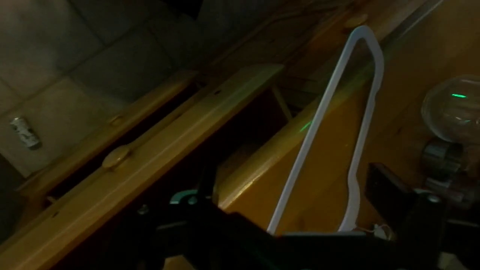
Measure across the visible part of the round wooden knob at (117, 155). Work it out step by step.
Real span ≈ 4.5 cm
Edge pixels: (103, 167), (128, 147)
Apparent span = √((128 - 103)² + (167 - 147)²) = 32 px
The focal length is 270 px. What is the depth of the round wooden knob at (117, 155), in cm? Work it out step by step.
Distance = focal length × real span / apparent span = 270 × 4.5 / 32 = 38.0 cm
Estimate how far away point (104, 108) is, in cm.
100.1
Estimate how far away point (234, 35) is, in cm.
110.8
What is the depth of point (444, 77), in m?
0.401
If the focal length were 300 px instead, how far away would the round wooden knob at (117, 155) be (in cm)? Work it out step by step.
Distance = focal length × real span / apparent span = 300 × 4.5 / 32 = 42.2 cm
